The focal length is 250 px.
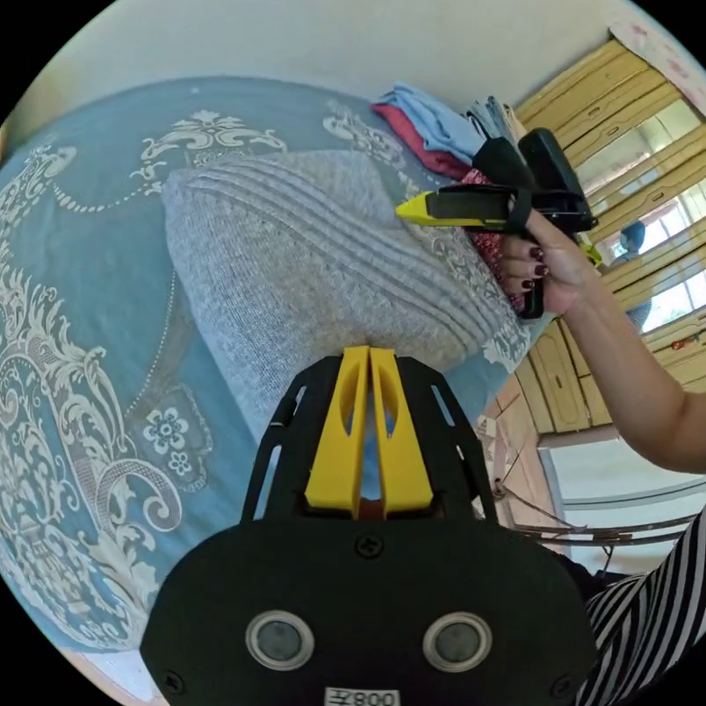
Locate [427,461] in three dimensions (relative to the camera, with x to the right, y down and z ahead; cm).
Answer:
(2.3, 3.3, 6.9)

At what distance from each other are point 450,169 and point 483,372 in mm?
644

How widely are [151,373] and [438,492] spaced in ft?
0.792

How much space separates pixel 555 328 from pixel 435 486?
5.913 ft

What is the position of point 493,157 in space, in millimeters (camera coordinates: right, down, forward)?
(338, -487, 430)

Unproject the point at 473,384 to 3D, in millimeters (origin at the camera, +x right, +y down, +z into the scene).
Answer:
(182, 47, 343)

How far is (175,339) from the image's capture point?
203mm

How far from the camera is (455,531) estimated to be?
4.6 centimetres

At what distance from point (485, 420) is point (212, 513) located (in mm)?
1564

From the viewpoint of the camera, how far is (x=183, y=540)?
0.152 meters

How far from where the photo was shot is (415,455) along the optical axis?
72 mm

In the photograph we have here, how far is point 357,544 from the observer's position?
4.7cm

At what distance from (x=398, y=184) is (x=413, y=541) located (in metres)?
0.671

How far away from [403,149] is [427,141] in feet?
0.401

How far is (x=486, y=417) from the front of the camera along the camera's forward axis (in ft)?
4.538

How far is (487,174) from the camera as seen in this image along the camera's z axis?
0.461 m

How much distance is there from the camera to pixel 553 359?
135.6 centimetres

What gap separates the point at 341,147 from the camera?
505 mm
